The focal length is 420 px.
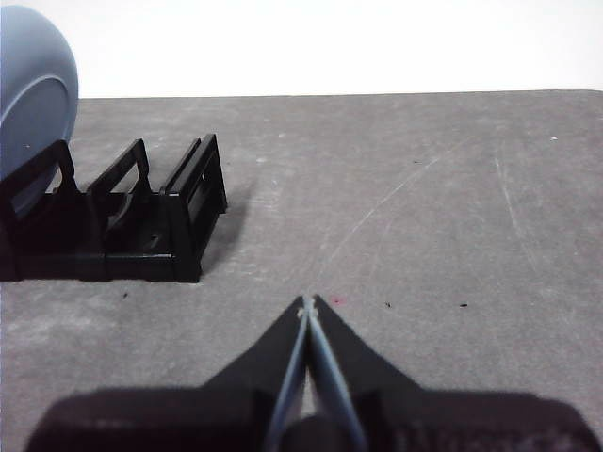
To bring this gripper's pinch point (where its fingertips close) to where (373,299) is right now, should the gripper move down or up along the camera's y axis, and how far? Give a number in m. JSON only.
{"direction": "down", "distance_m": 0.029}

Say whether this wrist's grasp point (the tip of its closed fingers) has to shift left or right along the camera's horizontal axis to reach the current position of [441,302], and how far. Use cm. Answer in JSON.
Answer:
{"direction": "right", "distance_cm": 9.5}

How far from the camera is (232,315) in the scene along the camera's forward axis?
30.0 cm

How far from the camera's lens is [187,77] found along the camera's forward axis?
75.5 centimetres

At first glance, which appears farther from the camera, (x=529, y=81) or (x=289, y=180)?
(x=529, y=81)

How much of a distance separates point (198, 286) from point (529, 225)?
29.2 cm

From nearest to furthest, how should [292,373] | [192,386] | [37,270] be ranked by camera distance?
[292,373] → [192,386] → [37,270]

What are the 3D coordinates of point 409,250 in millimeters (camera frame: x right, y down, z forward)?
(84, 22, 357)

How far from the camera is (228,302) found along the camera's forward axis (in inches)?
12.28

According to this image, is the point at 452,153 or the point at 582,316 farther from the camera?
the point at 452,153

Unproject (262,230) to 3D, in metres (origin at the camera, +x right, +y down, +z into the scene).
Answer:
(-0.043, 0.005, 0.393)

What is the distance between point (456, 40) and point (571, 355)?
592mm

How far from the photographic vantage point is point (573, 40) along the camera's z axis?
2.278 feet

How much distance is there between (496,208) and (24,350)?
39.9cm

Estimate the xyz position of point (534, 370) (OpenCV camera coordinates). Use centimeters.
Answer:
(13.4, 8.7, 25.4)

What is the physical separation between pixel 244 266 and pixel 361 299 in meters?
0.10

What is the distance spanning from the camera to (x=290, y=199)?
0.44 m

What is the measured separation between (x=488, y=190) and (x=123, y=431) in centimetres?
44.2

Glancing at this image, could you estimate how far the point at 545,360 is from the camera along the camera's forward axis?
260 mm

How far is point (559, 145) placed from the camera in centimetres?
52.8

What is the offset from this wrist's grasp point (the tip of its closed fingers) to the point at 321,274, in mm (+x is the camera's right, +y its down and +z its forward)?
(10, 14, 201)

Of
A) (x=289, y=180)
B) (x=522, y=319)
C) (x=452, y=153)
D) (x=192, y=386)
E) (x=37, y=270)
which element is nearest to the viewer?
(x=192, y=386)

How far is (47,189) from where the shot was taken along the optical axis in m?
0.43

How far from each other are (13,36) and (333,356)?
311mm

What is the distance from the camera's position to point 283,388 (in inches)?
3.18

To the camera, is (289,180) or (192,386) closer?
(192,386)

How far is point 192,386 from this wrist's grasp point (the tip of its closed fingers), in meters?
0.15
